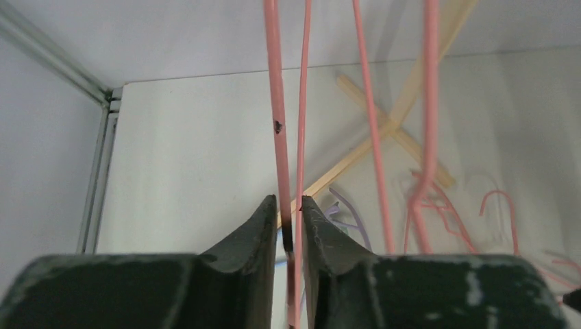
### Find the depth of pixel [410, 203].
~48 cm

### Please report the distance between the lens and pixel [560, 24].
~50 cm

### What distance is pixel [204, 242] from the camera at?
~49 cm

